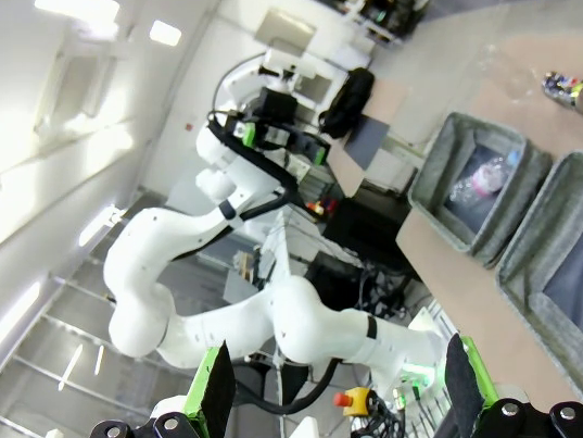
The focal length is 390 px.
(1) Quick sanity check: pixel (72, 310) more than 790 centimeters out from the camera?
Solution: no
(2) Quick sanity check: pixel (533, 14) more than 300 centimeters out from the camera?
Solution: no
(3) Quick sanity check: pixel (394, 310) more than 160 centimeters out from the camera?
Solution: yes
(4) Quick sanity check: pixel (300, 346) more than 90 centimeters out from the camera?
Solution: no
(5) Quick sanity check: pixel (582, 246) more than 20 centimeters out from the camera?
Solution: yes
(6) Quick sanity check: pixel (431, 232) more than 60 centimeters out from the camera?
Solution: yes
